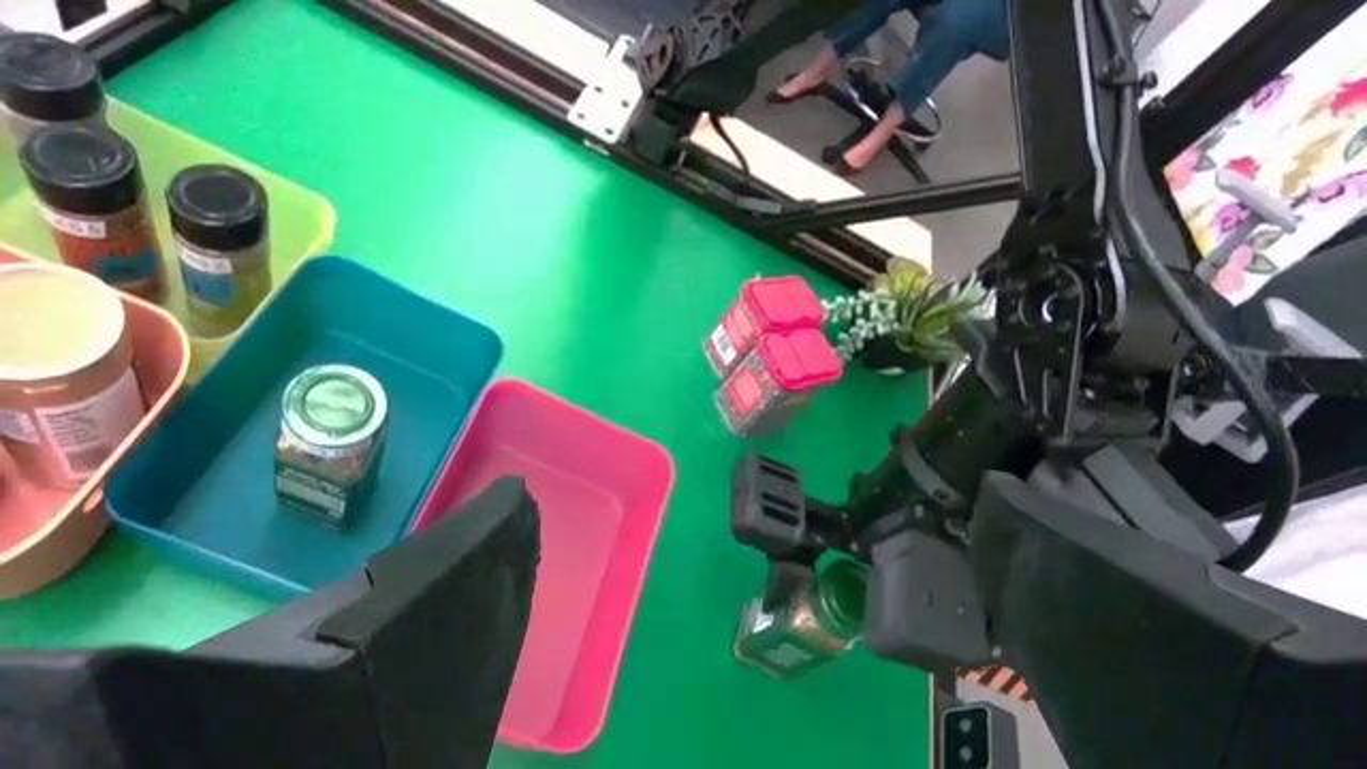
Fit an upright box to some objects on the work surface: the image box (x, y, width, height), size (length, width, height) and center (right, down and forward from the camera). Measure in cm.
- red-lidded spice jar: [705, 276, 119, 100], [6.9, 4.5, 8.1], [6.4, -4.3, 57.8] cm

